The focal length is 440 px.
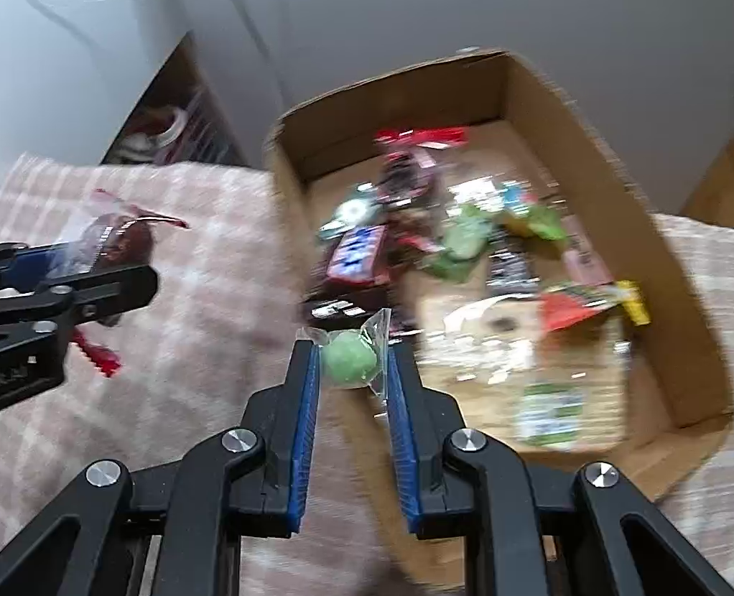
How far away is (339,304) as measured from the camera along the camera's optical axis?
185 mm

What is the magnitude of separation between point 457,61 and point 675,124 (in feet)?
1.872

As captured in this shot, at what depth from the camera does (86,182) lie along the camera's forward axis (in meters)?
0.322

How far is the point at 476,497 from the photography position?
0.233ft

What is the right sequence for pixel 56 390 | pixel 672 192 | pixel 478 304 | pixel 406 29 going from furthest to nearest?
pixel 672 192 → pixel 406 29 → pixel 56 390 → pixel 478 304

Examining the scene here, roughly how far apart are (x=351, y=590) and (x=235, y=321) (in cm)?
17.1

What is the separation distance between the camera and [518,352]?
0.195 m

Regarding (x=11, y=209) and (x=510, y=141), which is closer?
(x=510, y=141)

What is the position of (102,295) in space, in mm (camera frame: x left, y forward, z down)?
(98, 145, 2)

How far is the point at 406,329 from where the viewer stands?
0.199 m

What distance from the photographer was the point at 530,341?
0.196 metres

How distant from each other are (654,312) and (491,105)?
0.173 meters

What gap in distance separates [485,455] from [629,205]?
0.180 m

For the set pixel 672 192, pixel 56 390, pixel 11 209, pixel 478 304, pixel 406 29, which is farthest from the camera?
pixel 672 192

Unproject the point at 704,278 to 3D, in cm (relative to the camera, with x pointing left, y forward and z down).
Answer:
(-22.1, 22.7, -0.5)

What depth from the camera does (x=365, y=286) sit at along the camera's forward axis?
0.184 metres

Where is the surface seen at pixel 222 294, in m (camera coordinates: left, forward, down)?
(0.090, 0.268, -0.001)

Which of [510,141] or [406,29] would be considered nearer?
[510,141]

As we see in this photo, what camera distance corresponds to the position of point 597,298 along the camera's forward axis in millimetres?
177

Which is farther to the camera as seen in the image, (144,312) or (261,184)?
(261,184)

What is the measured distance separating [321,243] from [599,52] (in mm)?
524

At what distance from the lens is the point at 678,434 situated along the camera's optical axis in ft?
0.613

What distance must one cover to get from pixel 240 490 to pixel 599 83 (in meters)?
0.692
